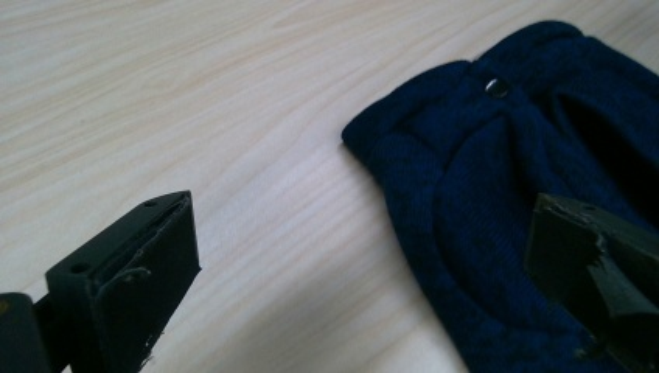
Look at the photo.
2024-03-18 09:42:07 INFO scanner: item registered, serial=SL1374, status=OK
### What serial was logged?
The logged serial is SL1374.

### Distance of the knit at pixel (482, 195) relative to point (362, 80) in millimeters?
100 mm.

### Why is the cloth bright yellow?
The cloth isn't yellow; it's dark blue.

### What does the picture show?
A dark blue piece of fabric with a small shiny button lies on a pale wood-grain surface, with two black gripper fingers in the foreground.

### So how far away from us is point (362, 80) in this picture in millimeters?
203 mm.

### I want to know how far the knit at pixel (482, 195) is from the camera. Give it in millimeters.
145 mm.

